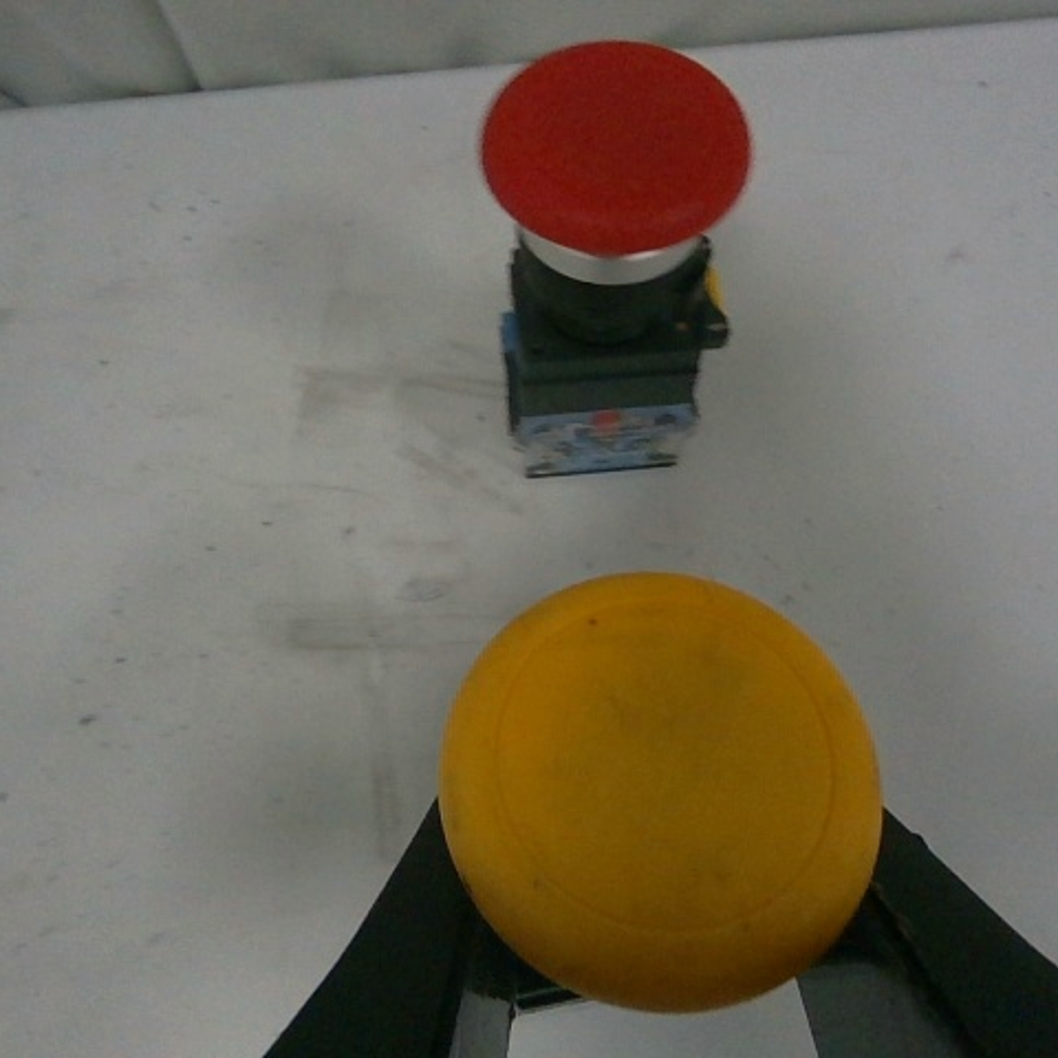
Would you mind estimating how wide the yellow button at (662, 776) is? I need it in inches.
About 1.4 inches across.

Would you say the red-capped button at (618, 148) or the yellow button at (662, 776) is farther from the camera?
The red-capped button is the more distant one.

